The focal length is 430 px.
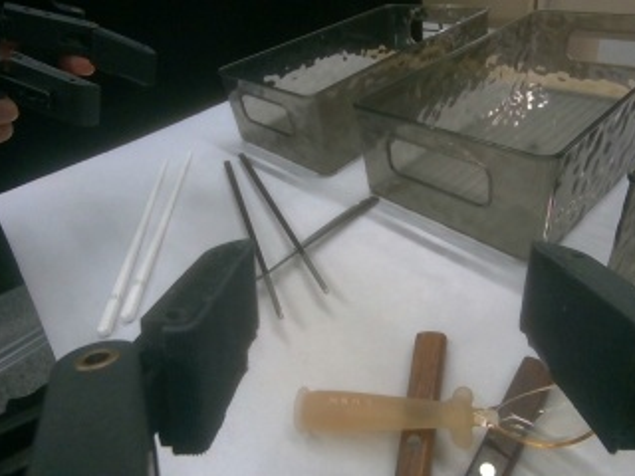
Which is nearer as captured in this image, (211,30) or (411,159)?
(411,159)

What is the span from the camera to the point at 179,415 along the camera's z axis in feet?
0.240

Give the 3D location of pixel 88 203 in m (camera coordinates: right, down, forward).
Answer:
(-0.220, -0.034, 0.434)

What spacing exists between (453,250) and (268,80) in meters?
0.300

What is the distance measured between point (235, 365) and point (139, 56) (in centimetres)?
27.1

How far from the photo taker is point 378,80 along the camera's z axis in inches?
14.82

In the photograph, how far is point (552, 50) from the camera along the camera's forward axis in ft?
1.374

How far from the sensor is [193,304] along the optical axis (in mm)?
75

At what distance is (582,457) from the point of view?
0.170 meters

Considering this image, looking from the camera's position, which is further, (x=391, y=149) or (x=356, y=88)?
(x=356, y=88)

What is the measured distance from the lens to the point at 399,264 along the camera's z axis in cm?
28.2

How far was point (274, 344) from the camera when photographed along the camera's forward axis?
0.252 m

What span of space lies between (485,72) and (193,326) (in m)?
0.410

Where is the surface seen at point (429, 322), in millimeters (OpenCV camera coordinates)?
(64, 48, 241)

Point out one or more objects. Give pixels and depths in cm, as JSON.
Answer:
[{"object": "translucent amber plastic spoon", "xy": [381, 409], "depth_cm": 18.7}]

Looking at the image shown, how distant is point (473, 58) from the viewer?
377 mm

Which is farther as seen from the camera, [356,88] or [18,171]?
[18,171]

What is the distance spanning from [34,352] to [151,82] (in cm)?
117.4
